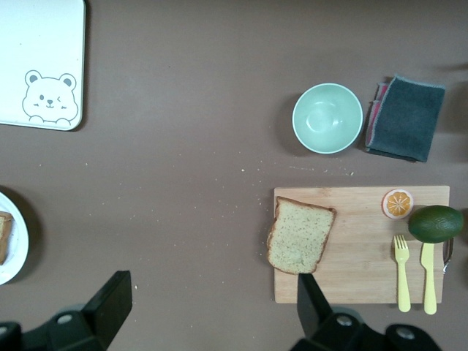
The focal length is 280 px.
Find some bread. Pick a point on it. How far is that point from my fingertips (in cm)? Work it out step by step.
Where the fingertips would meet: pixel (217, 279), depth ≈ 16.4 cm
Bread: pixel (300, 232), depth ≈ 53.2 cm
Forward = object depth − fingertip depth = 53.2 − 16.4 = 36.8 cm
Right of the fingertips ≈ 13.2 cm
Down from the fingertips ≈ 4.5 cm
Straight-line distance = √(forward² + right² + down²) = √(36.8² + 13.2² + 4.5²) = 39.4 cm
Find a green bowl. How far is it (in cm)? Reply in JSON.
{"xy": [327, 113], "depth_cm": 51.8}
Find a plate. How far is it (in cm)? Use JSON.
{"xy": [18, 241], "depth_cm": 58.3}
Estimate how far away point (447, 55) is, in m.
0.51
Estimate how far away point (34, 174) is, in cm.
58.5
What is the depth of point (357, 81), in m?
0.52
